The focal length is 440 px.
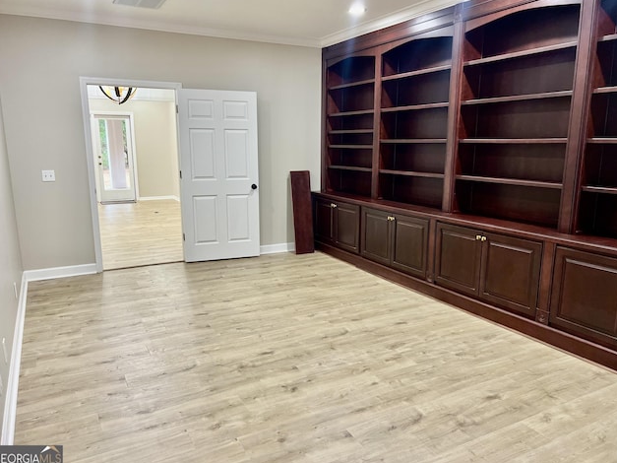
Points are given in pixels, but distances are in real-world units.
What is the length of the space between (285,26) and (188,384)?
4037mm

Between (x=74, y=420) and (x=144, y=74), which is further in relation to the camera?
(x=144, y=74)

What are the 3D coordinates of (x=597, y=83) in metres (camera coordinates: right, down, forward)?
(2.02, -1.03, 3.11)

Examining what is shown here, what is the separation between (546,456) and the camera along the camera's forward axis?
6.83 feet

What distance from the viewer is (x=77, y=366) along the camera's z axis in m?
2.94

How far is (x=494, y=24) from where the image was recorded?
3979 millimetres

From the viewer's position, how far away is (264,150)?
5825mm

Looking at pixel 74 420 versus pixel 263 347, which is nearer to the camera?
pixel 74 420

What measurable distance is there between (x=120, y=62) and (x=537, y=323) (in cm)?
481

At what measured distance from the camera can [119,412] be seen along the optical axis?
242cm

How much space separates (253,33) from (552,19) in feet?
10.6

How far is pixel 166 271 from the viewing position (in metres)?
5.17

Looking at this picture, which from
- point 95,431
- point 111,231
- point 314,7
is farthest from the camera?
point 111,231

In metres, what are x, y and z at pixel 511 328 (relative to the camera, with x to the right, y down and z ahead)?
(1.62, 0.77, 3.54)

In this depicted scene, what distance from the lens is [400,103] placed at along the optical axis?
5.11 m

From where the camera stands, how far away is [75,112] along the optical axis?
4733mm

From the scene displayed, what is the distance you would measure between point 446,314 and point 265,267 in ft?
7.51

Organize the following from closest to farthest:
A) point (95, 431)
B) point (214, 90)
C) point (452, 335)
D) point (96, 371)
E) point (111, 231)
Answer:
point (95, 431)
point (96, 371)
point (452, 335)
point (214, 90)
point (111, 231)

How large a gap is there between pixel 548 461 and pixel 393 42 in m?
4.13

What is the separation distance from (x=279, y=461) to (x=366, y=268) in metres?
3.31

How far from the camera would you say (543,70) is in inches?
144

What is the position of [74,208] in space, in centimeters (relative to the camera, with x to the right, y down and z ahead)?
(-258, -25, 488)

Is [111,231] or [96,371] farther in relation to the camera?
[111,231]
